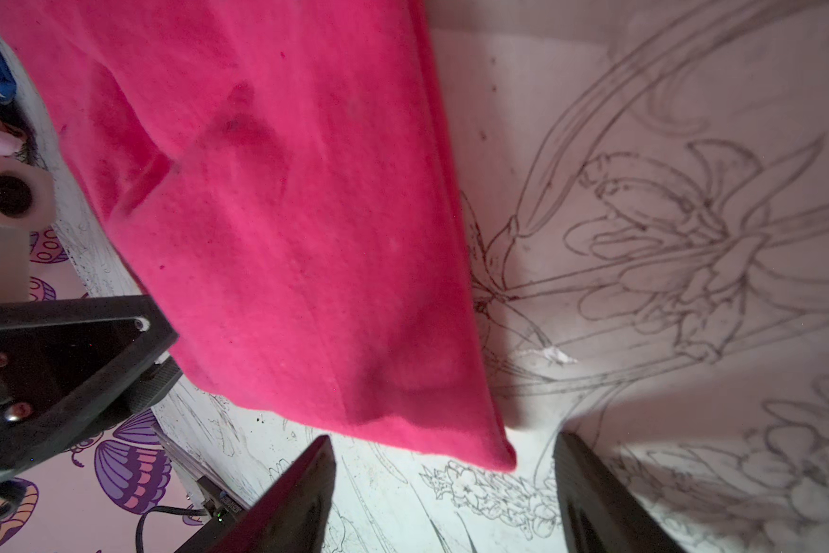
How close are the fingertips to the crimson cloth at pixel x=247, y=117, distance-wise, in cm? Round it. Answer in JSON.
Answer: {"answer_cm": 11}
